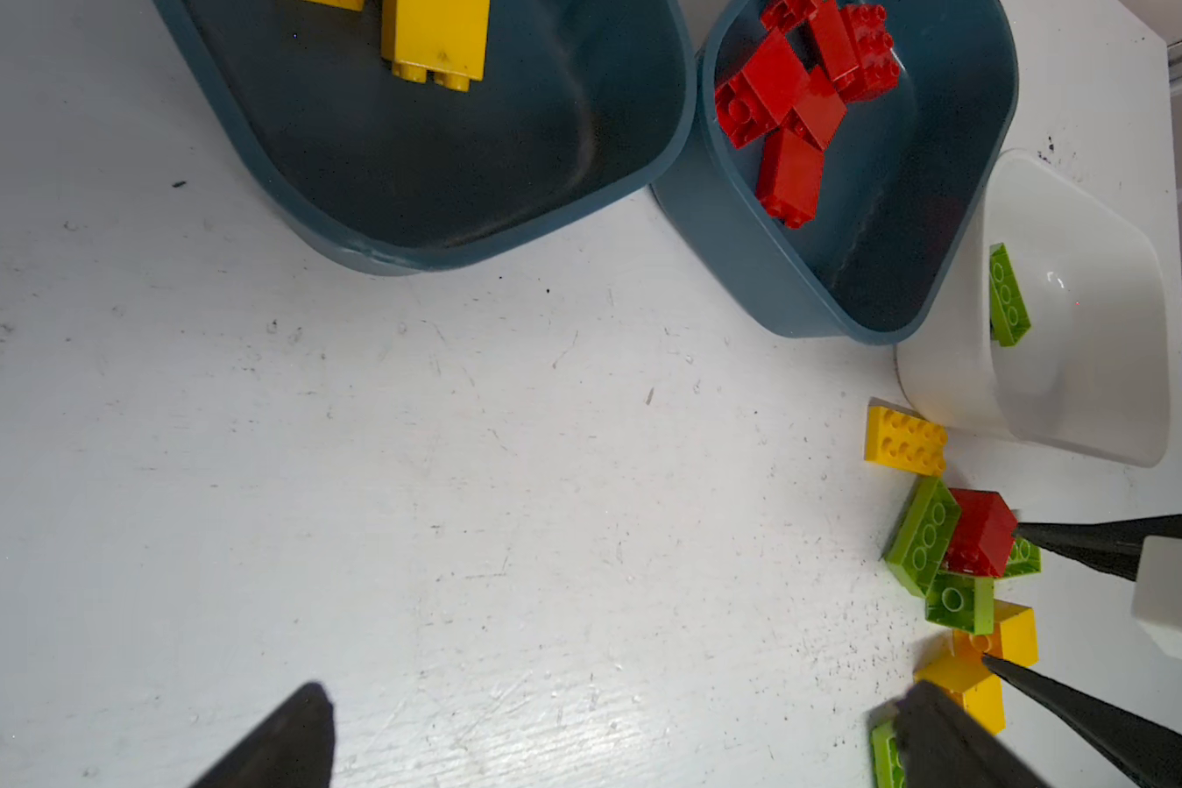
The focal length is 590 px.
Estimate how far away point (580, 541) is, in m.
0.262
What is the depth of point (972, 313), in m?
0.323
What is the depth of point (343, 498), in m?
0.217
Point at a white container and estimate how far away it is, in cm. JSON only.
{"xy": [1069, 391], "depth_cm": 48.2}
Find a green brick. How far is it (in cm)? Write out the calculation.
Pixel: (923, 533)
Endpoints: (902, 583), (944, 486)
Apparent size = √((944 − 902)² + (583 − 486)²) = 106 px
Actual size ≈ 6.9 cm
Depth = focal length × actual size ÷ apparent size = 590 × 6.9 ÷ 106 = 38.4 cm
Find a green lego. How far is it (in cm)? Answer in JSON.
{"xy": [959, 595], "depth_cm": 37.1}
